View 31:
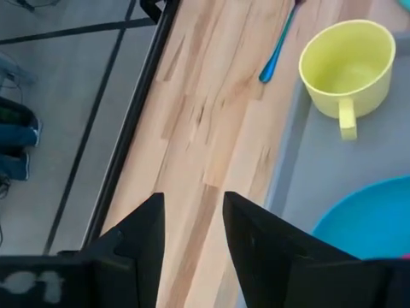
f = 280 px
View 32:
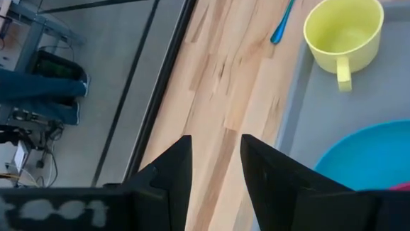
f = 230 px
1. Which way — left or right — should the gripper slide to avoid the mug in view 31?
Left.
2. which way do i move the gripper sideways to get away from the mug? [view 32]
Left.
